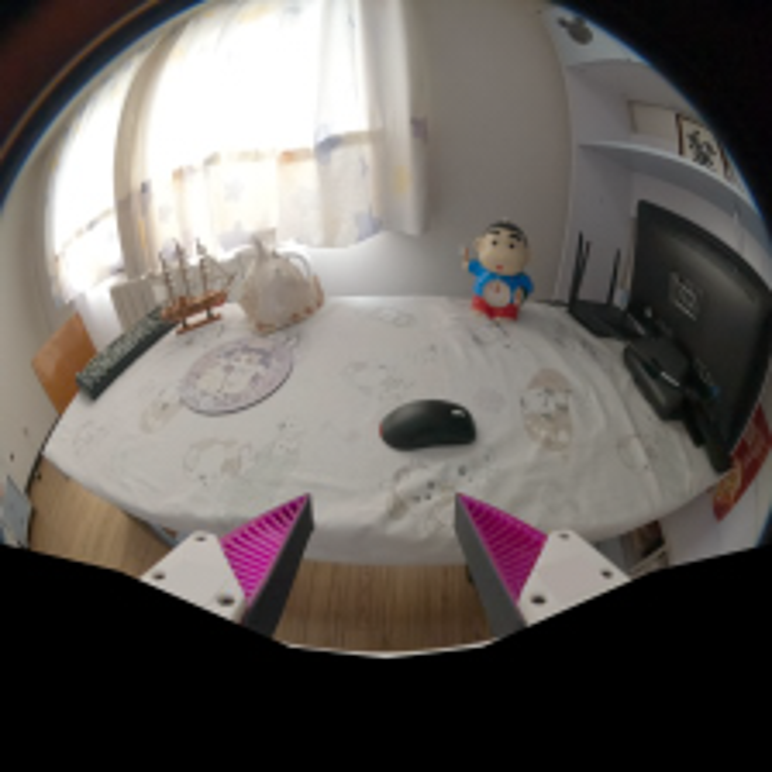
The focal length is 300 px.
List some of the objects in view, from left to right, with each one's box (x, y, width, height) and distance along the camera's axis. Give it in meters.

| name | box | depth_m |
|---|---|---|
| wooden model ship | [162, 241, 72, 93] | 0.582 |
| round purple placemat | [179, 338, 114, 76] | 0.498 |
| white fabric bag | [238, 238, 86, 96] | 0.572 |
| black computer mouse | [379, 400, 97, 51] | 0.380 |
| cartoon boy figurine | [462, 221, 72, 100] | 0.585 |

